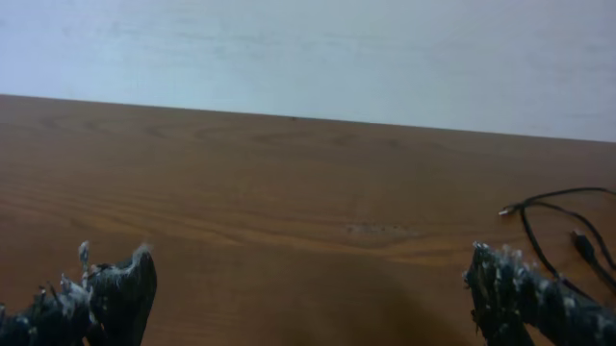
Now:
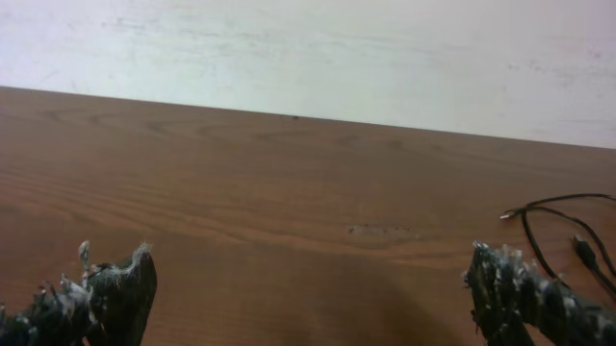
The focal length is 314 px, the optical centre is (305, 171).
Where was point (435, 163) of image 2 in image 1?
[433, 161]
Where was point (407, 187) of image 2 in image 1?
[405, 186]
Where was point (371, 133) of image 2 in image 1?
[368, 132]
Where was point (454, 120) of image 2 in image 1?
[452, 117]
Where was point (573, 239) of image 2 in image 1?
[572, 234]
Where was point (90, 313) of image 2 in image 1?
on the gripper
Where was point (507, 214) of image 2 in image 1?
[506, 210]
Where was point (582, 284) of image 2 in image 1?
[582, 278]
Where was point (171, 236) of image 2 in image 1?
[170, 240]
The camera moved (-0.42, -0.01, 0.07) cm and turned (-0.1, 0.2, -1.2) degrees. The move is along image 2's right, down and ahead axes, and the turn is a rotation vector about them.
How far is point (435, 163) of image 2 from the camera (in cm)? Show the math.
Same point in image 1: (433, 161)
Lens distortion: small
Without the rotation = (433, 161) rotated by (0.1, -0.2, 1.2) degrees = (432, 163)
Shift in x = 432 - 435 = -3 px, too small to triangulate
Depth by eye: about 49.0 cm
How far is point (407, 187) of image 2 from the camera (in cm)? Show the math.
Same point in image 1: (405, 186)
Lens distortion: small
Without the rotation = (405, 186) rotated by (0.1, -0.2, 1.2) degrees = (403, 188)
Shift in x = 403 - 407 = -4 px, too small to triangulate
Depth by eye: about 43.0 cm
